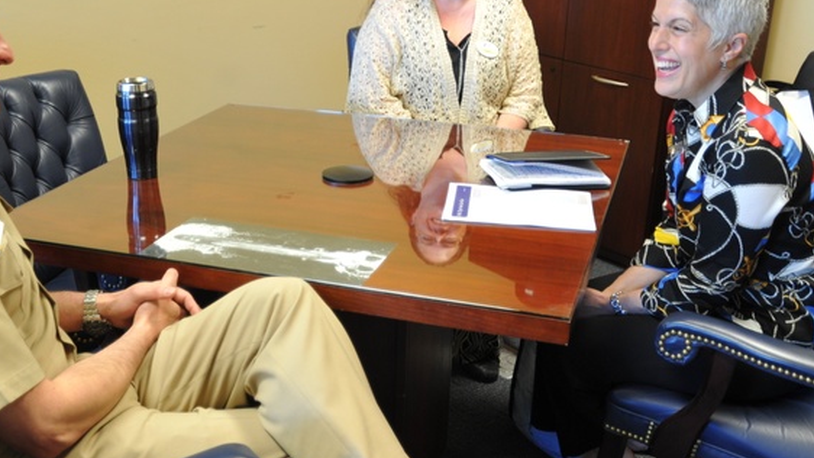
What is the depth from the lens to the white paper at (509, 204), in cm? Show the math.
Edge pixels: (443, 203), (594, 213)
Physical size across the view ≈ 29.7 cm
Apparent size = sqrt((594 - 443)^2 + (213 - 203)^2) = 151 px
Focal length ≈ 890 px
Depth = focal length * physical size / apparent size = 890 * 29.7 / 151 = 175.1 cm
